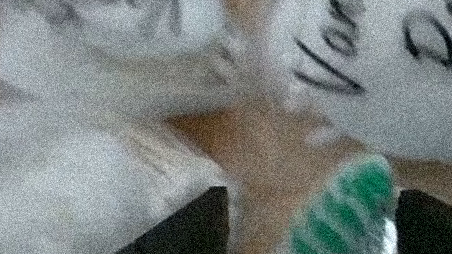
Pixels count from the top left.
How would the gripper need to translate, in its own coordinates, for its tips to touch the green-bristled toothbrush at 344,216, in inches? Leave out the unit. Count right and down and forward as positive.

[+0.4, +0.2, +0.1]

